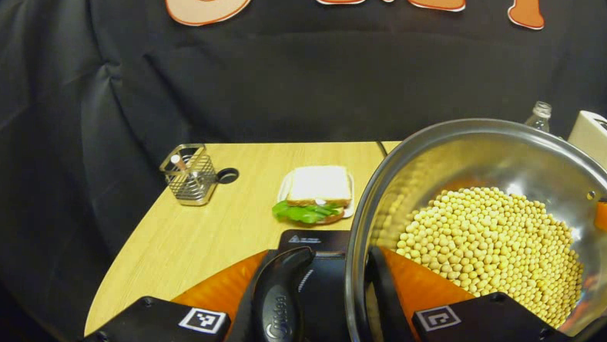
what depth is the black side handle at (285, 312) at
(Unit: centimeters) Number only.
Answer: 9.1
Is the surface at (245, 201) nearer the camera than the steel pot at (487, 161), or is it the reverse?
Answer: steel pot at (487, 161)
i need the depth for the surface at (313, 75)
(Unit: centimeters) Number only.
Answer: 56.5
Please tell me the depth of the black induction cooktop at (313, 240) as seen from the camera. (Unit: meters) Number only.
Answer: 0.335
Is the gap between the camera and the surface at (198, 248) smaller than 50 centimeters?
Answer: yep
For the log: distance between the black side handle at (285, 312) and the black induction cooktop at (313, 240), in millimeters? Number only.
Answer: 249
